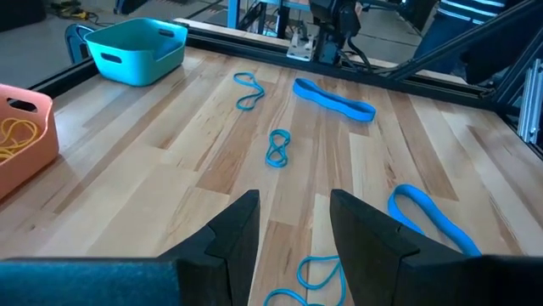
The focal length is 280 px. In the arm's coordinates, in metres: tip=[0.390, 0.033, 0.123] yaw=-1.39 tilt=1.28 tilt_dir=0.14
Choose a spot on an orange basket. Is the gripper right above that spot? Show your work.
Orange basket: pixel (19, 167)
Spot straight below the gripper: below the picture
Offset right in the picture ~ -0.222 m
Offset up in the picture ~ 0.110 m
Picture right, in the arm's axes = (cos(yaw), sin(yaw)) = (cos(-1.39), sin(-1.39)) = (0.180, -0.984)
Picture up, in the arm's axes = (-sin(yaw), cos(yaw)) = (0.984, 0.180)
Move = offset right * picture right + offset up * picture up = -0.222 * (0.180, -0.984) + 0.110 * (0.984, 0.180) = (0.068, 0.238) m
Goal = tip + move = (0.390, 0.033) + (0.068, 0.238) = (0.458, 0.271) m
Distance to move = sqrt(0.068**2 + 0.238**2) = 0.248 m
Lined up (within 0.02 m)? 0.248 >= 0.02, so no
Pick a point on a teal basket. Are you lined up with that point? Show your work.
Teal basket: pixel (137, 64)
Spot straight below the gripper: below the picture
Offset right in the picture ~ -0.197 m
Offset up in the picture ~ 0.314 m
Picture right, in the arm's axes = (cos(yaw), sin(yaw)) = (cos(-1.39), sin(-1.39)) = (0.180, -0.984)
Picture up, in the arm's axes = (-sin(yaw), cos(yaw)) = (0.984, 0.180)
Move = offset right * picture right + offset up * picture up = -0.197 * (0.180, -0.984) + 0.314 * (0.984, 0.180) = (0.274, 0.250) m
Goal = tip + move = (0.390, 0.033) + (0.274, 0.250) = (0.664, 0.283) m
Distance to move = sqrt(0.274**2 + 0.250**2) = 0.371 m
Lined up (within 0.02 m)? 0.371 >= 0.02, so no
